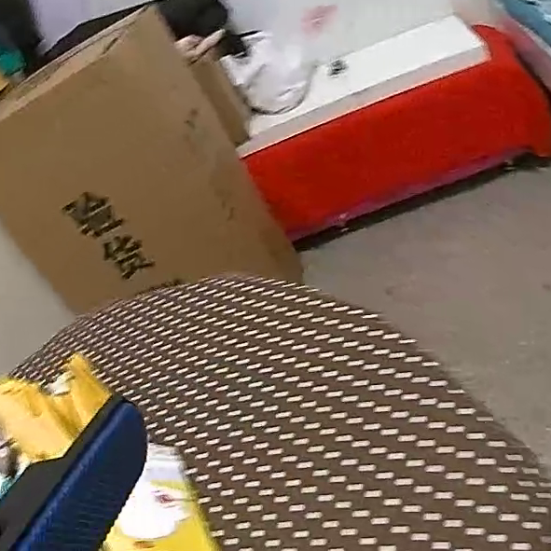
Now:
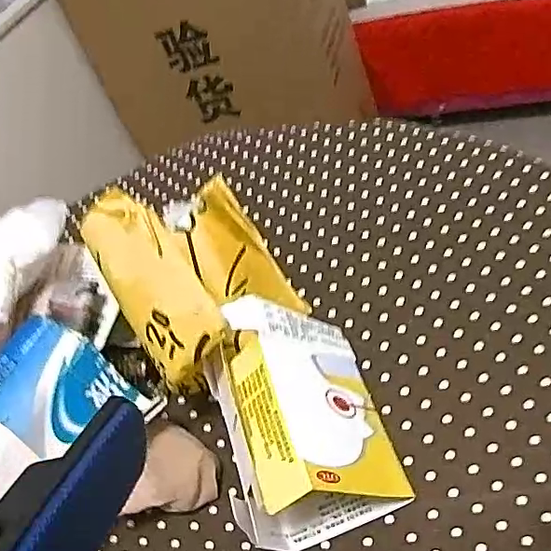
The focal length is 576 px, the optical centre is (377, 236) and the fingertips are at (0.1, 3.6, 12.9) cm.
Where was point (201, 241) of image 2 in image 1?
[77, 399]
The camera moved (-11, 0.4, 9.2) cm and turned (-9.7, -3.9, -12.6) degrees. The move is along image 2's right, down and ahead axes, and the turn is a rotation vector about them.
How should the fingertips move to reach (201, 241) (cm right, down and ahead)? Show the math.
Same point in image 1: (77, 399)
Lens distortion: too large to triangulate
Depth ≈ 26.2 cm
Right of the camera ≈ -8.3 cm
Down from the camera ≈ 0.2 cm
Offset = (right, down, depth) - fingertips = (-8.3, 0.2, 26.2) - (0.1, 3.6, 12.9) = (-8.4, -3.4, 13.3) cm
Is that point where the fingertips would close? no
